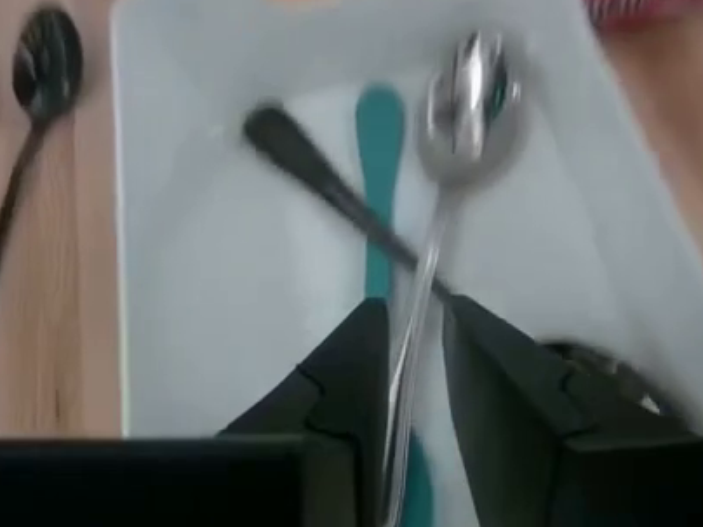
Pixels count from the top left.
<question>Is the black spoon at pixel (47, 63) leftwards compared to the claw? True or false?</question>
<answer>True.</answer>
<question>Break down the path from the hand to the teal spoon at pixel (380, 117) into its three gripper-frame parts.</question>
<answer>Roughly 0.7 cm left, 1.6 cm up and 13.4 cm forward.</answer>
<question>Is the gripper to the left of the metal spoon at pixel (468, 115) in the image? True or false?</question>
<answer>True.</answer>
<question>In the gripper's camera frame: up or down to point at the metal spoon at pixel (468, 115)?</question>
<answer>In the picture, up.</answer>
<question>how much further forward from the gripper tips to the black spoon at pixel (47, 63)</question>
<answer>16.9 cm ahead.</answer>
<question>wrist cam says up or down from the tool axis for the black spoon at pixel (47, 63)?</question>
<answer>Direction: up.</answer>
